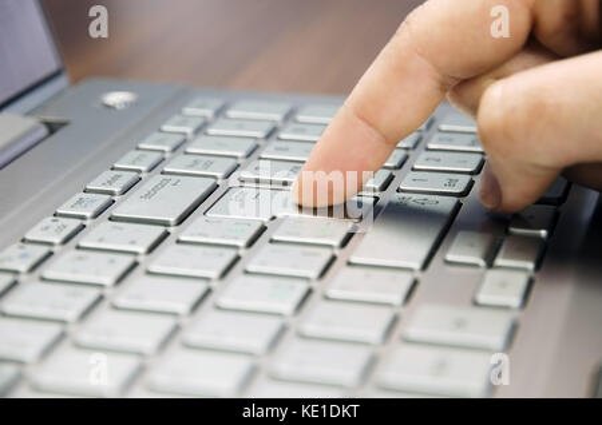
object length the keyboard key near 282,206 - 3.2 centimetres.
